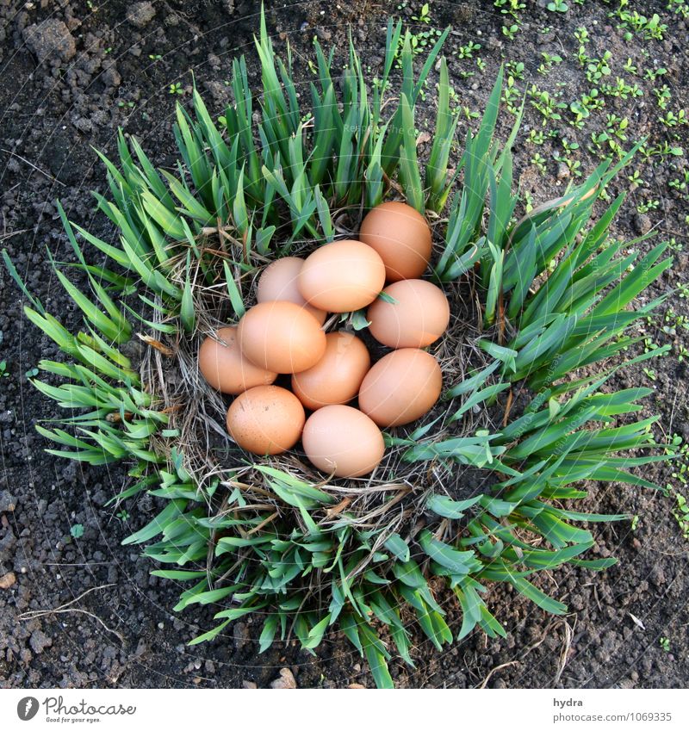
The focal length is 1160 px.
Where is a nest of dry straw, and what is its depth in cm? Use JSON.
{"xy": [237, 467], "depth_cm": 74.6}
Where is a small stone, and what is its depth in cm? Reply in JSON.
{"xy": [50, 40], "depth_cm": 85.1}
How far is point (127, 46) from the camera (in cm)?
86.4
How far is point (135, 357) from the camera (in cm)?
75.5
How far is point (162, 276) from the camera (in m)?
0.719
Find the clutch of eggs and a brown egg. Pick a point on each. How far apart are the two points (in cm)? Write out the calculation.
Clutch of eggs: pixel (336, 351), depth ≈ 74.9 cm
Brown egg: pixel (281, 337), depth ≈ 71.4 cm
Difference across the image ≈ 3.5 cm
Depth difference = 74.9 - 71.4 = 3.5 cm
Total distance = sqrt(difference across the image^2 + depth difference^2) = sqrt(3.5^2 + 3.5^2) = 4.9 cm
